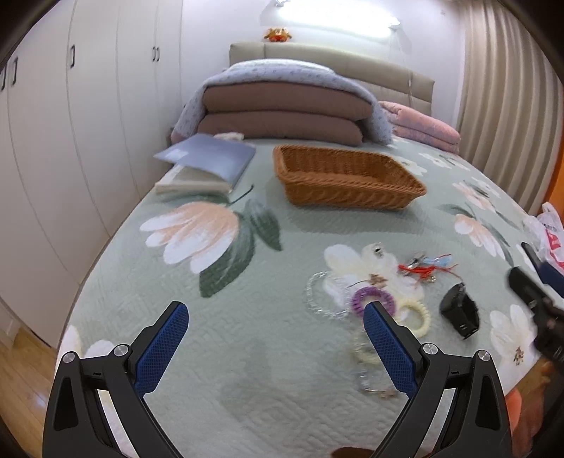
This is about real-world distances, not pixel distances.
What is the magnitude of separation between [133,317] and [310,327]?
197mm

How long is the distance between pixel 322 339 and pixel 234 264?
0.460ft

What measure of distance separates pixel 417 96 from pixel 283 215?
82.72 inches

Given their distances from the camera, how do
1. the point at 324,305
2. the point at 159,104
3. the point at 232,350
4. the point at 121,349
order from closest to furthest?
the point at 121,349 → the point at 232,350 → the point at 324,305 → the point at 159,104

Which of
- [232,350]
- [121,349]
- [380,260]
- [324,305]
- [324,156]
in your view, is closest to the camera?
[121,349]

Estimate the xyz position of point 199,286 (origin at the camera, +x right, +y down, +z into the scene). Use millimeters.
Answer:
(-91, 53, 239)

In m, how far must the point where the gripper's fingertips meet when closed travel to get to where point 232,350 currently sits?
0.10

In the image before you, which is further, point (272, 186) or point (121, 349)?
point (272, 186)

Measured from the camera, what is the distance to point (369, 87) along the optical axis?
1394mm

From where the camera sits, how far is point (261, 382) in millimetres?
162

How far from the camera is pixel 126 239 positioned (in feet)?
0.97

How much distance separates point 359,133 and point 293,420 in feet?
2.85

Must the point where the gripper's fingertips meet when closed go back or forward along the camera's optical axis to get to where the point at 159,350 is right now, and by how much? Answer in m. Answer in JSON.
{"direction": "back", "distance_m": 0.058}

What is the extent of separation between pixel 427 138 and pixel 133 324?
1725mm

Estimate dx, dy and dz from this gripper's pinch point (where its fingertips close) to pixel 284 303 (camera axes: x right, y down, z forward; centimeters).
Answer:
(0.7, 3.3, 9.8)

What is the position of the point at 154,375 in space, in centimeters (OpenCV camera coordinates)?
(-4.9, 5.4, 6.4)

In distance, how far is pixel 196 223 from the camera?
0.33 metres

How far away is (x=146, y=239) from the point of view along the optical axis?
29.6 centimetres

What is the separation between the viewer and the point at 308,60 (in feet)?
4.23

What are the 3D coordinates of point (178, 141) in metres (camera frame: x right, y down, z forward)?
(-0.389, -0.389, 0.724)

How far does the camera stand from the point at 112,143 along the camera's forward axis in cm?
87.4

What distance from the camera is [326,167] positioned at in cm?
46.8

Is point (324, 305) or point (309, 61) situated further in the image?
point (309, 61)

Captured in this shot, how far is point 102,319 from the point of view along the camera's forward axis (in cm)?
18.6

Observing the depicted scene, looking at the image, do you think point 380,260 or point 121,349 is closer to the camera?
point 121,349

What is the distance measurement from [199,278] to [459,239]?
1.547ft

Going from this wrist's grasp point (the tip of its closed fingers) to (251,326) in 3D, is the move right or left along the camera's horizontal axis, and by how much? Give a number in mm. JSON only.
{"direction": "left", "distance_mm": 26}
